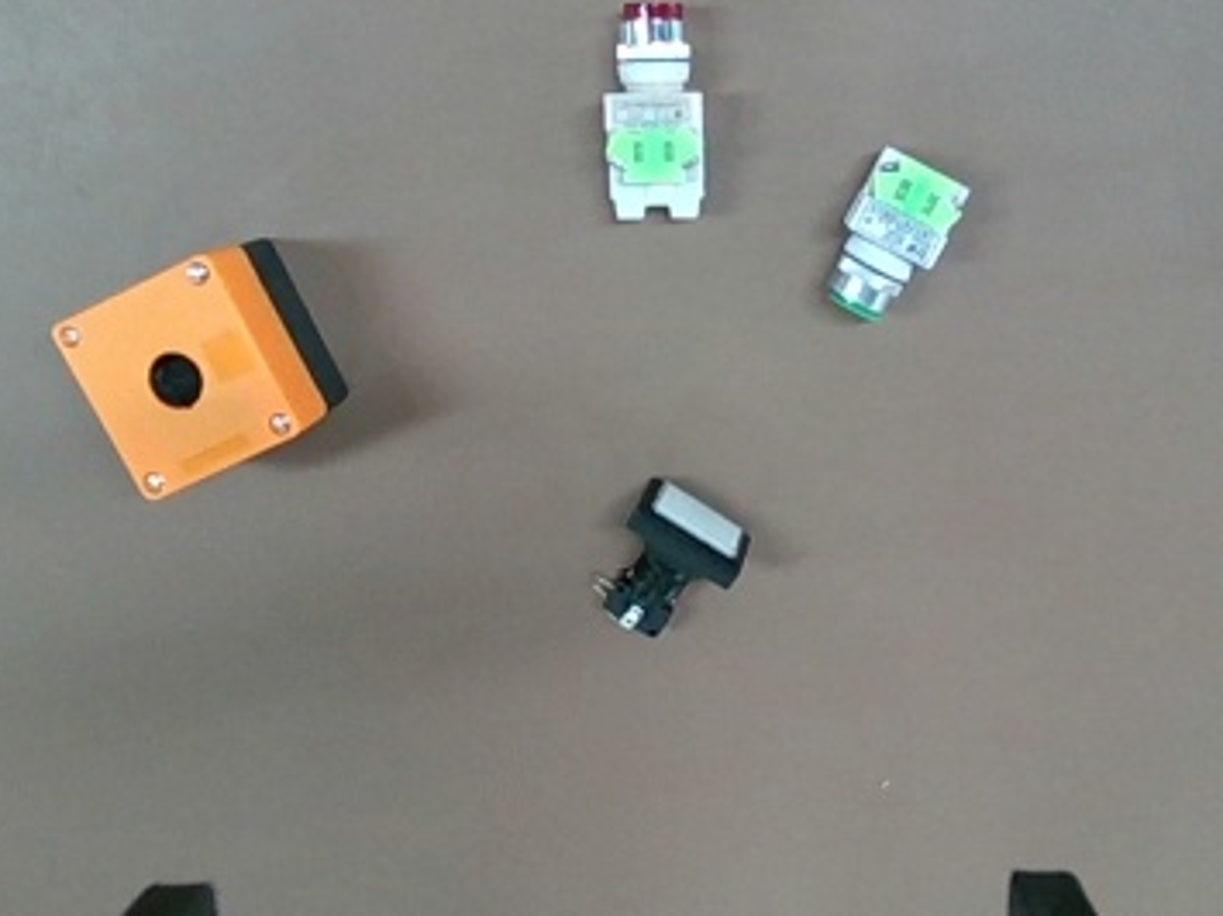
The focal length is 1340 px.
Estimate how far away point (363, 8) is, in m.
0.534
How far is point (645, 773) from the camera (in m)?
0.608
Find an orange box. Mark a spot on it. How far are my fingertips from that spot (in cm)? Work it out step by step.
Where the fingertips would meet: pixel (623, 908), depth ~ 16.4 cm
Orange box: pixel (201, 370), depth ~ 50.6 cm
Forward = object depth - fingertip depth = 50.6 - 16.4 = 34.2 cm
Right of the fingertips ~ -18.1 cm
Down from the fingertips ~ -7.5 cm
Distance = sqrt(forward**2 + right**2 + down**2) = sqrt(34.2**2 + (-18.1)**2 + (-7.5)**2) = 39.4 cm
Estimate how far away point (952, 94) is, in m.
0.531
